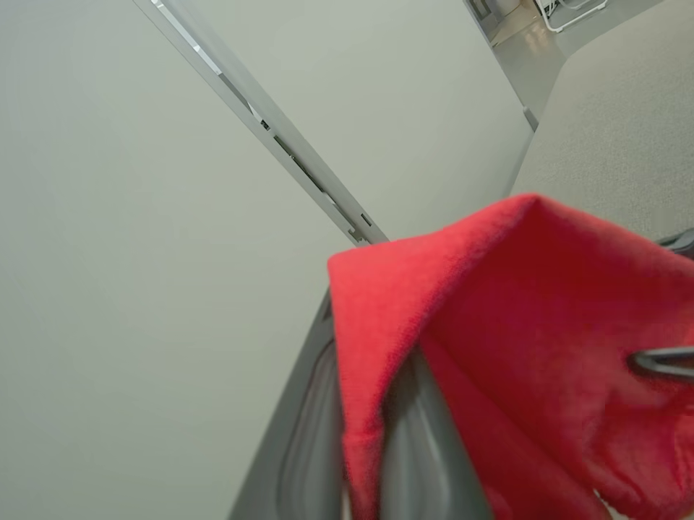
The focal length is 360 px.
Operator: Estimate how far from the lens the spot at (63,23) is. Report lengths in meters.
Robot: 0.480m
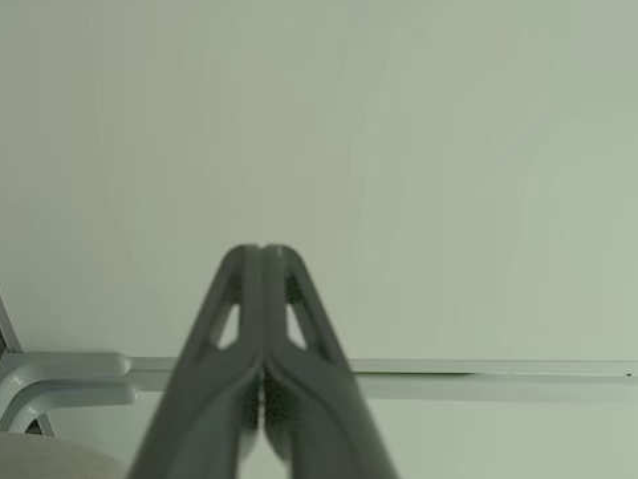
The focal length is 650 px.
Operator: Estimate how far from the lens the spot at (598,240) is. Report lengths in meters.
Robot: 0.770m
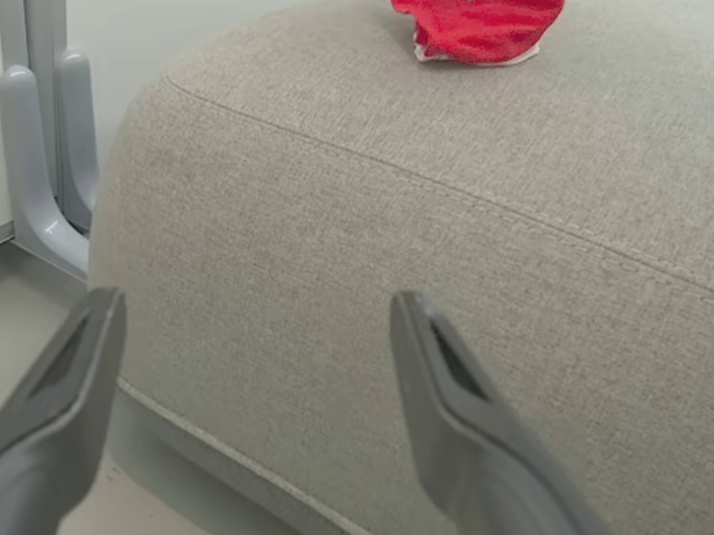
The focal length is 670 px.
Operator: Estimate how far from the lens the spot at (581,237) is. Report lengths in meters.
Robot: 0.309m
